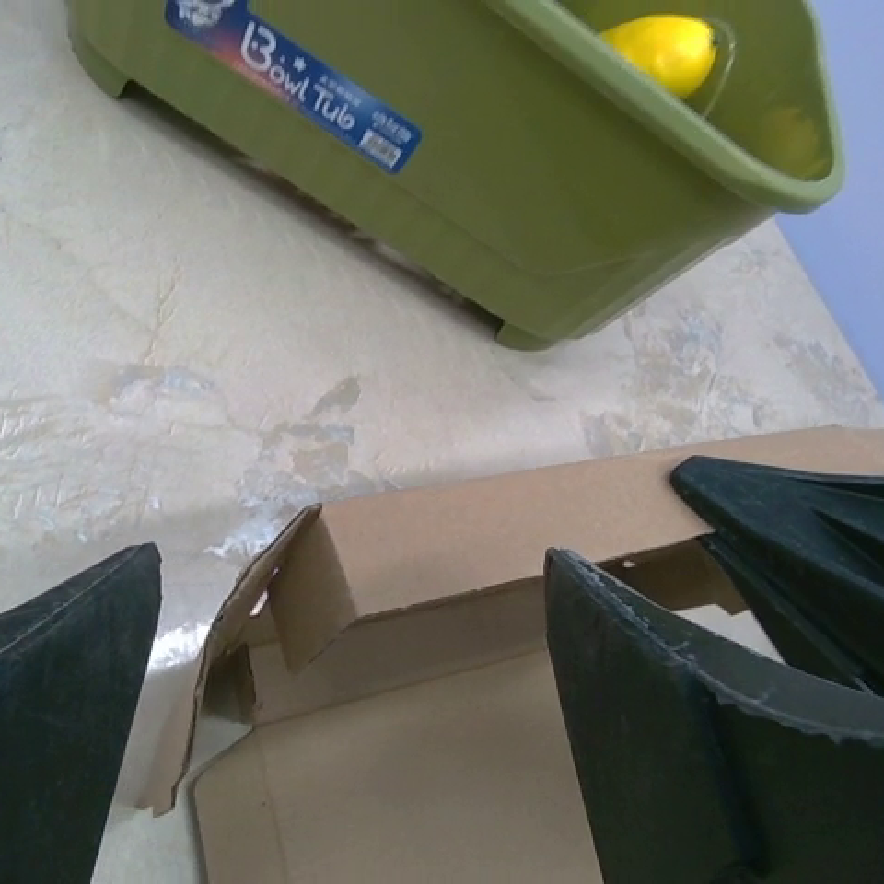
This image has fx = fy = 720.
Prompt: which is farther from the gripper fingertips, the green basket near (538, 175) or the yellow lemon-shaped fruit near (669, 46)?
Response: the yellow lemon-shaped fruit

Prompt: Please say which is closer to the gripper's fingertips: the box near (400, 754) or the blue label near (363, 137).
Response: the box

